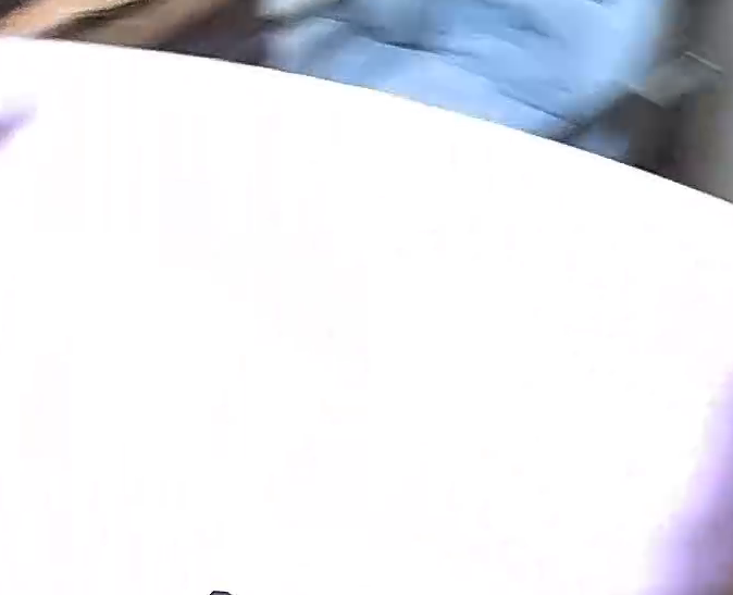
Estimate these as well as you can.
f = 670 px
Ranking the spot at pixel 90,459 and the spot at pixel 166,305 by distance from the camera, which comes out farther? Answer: The spot at pixel 166,305
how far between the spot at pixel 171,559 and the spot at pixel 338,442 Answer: 0.067 m
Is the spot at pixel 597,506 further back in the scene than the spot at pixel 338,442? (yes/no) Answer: No
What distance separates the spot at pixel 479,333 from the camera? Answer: 0.232 m
